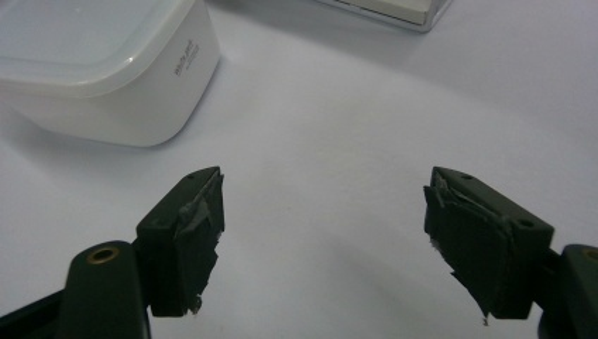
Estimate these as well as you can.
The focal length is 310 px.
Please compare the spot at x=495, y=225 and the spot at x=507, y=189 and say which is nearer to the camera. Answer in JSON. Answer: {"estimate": "spot at x=495, y=225"}
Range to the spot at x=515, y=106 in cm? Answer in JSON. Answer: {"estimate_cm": 18.0}
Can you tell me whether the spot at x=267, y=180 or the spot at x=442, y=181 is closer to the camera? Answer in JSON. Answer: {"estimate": "spot at x=442, y=181"}
